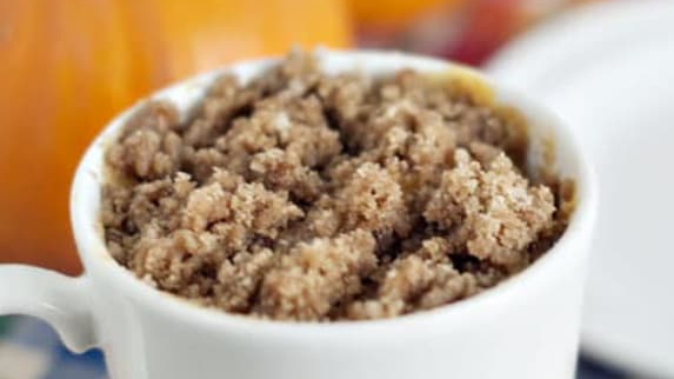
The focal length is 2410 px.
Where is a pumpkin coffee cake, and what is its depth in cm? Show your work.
Pixel: (328, 193)
Opposite edges: (102, 197), (572, 193)
Span in the image = sqrt((572 - 102)**2 + (197 - 193)**2) = 470 px
Real span ~ 7.7 cm
Depth = focal length * real span / span in the image = 2410 * 7.7 / 470 = 39.5 cm
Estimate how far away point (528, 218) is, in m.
0.391
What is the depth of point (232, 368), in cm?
37.3
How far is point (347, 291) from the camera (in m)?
0.381
